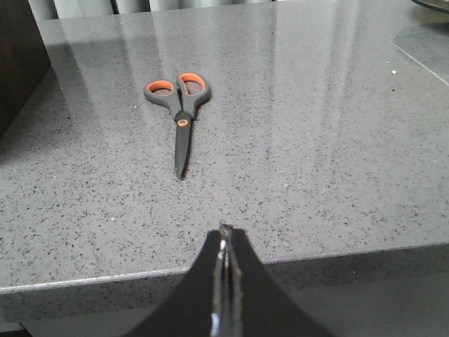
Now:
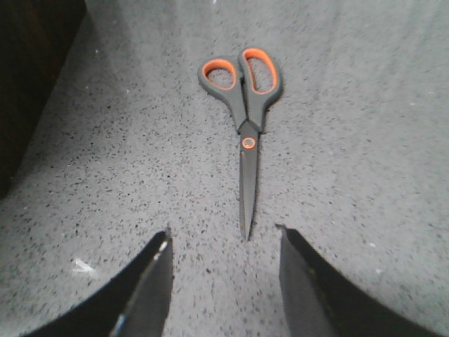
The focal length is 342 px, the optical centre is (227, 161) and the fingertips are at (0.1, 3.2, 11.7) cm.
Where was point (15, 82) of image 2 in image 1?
out of view
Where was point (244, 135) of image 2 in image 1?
[179, 119]
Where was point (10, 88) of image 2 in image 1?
out of view
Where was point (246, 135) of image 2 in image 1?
[181, 118]
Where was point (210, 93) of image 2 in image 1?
[153, 102]
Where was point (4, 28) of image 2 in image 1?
out of view
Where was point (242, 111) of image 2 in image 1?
[178, 106]
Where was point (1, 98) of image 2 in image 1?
out of view
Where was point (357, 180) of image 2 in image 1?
[269, 138]
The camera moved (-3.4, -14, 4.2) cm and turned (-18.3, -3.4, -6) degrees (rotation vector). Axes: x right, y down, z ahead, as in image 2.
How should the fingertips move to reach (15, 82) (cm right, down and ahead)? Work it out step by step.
Same point in image 1: out of view, so can't triangulate
Depth ~ 28.4 cm
Right of the camera ~ -17.4 cm
Down from the camera ~ -6.4 cm
From the fingertips = (right, down, depth) - fingertips = (-17.4, -6.4, 28.4) - (0.1, 3.2, 11.7) = (-17.5, -9.6, 16.7) cm
Between the fingers? no
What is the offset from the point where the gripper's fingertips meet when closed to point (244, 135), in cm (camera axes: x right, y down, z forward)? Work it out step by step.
Same point in image 1: (179, 119)
Lens distortion: small
With the camera's turn undone = (179, 119) rotated by (18.3, 3.4, 6) degrees = (207, -4)
Disparity in y = -4 - 135 = -139 px
Pixels from centre = -4 - 161 = -165 px
Depth = (focal length * move down - pixels from centre * move ahead) / disparity = (342 * (-14) - (-165) * 4.2) / (-139) = (-4788 - (-693)) / (-139) = -4095 / (-139) = 29.5 cm
Right of the camera = (x - centre x) * depth / focal length = (244 - 227) * 29.5 / 342 = 1.5 cm
Down from the camera = (y - centre y) * depth / focal length = (135 - 161) * 29.5 / 342 = -2.2 cm
From the fingertips = (right, down, depth) - fingertips = (1.5, -2.2, 29.5) - (0.1, 3.2, 11.7) = (1.4, -5.4, 17.8) cm
Between the fingers? no
